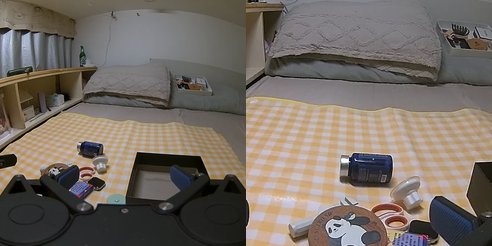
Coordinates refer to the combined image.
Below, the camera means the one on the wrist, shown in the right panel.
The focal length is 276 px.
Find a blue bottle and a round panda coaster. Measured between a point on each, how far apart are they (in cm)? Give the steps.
Blue bottle: pixel (366, 168), depth ≈ 47.1 cm
Round panda coaster: pixel (348, 237), depth ≈ 31.5 cm
Difference in the image plane ≈ 7.4 cm
Depth difference = 47.1 - 31.5 = 15.6 cm
Straight-line distance = √(difference in the image plane² + depth difference²) = √(7.4² + 15.6²) = 17.3 cm
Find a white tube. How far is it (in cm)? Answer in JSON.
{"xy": [303, 225], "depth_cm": 34.0}
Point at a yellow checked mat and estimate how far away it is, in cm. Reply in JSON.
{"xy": [303, 138], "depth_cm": 62.4}
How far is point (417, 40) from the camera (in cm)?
103.9
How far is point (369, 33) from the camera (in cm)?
105.4
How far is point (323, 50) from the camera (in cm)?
104.9
